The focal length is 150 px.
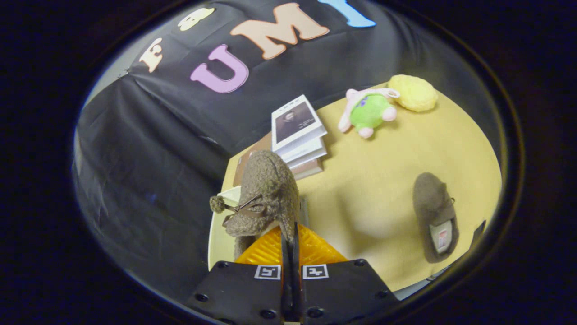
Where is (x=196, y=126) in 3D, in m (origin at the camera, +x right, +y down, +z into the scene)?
(-0.647, -0.328, 0.817)

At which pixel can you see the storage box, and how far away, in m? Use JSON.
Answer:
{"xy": [219, 243], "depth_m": 0.293}

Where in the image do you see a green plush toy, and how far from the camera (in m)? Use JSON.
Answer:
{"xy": [367, 112], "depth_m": 0.336}

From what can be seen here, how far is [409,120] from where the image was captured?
32.9 centimetres

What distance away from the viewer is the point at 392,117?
29.7cm

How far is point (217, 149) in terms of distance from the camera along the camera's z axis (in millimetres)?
965

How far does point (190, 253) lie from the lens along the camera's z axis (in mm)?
524

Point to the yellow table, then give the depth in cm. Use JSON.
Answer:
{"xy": [374, 198], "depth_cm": 30.8}

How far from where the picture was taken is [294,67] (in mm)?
557

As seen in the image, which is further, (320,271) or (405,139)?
(405,139)

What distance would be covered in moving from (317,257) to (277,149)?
377 millimetres

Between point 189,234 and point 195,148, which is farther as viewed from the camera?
point 195,148

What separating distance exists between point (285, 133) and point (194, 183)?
678 millimetres

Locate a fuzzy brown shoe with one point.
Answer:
(266, 198)

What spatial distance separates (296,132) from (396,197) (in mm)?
334

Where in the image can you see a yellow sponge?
(412, 92)

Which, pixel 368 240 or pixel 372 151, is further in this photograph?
pixel 372 151

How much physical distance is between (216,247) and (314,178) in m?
0.349

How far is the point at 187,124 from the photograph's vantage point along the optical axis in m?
0.783

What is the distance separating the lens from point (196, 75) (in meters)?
0.528

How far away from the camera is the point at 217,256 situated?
0.258 m

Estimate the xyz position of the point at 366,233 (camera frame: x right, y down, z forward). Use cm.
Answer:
(17.0, 17.1, 27.6)
